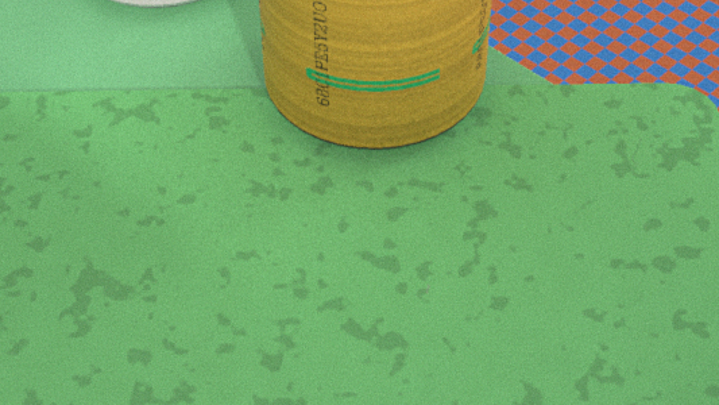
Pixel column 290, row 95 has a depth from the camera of 18 in.
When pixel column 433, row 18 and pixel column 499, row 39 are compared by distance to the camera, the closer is pixel column 433, row 18.
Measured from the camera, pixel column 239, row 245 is 17 in away.
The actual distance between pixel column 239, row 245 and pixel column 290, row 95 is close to 2 in.
